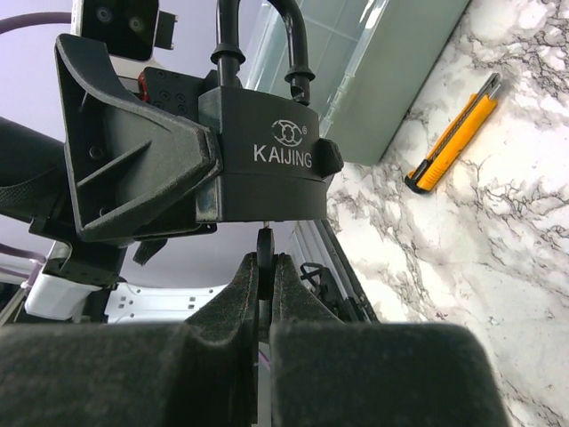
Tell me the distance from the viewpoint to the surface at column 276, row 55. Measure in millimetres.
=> 406 mm
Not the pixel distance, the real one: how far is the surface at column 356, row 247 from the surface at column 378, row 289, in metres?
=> 0.089 m
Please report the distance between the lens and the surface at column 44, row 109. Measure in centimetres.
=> 58.3 cm
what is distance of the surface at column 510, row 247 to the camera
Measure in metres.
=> 0.288 m
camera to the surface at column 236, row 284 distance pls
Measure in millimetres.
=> 107 mm
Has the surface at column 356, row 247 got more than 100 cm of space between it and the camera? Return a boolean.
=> False
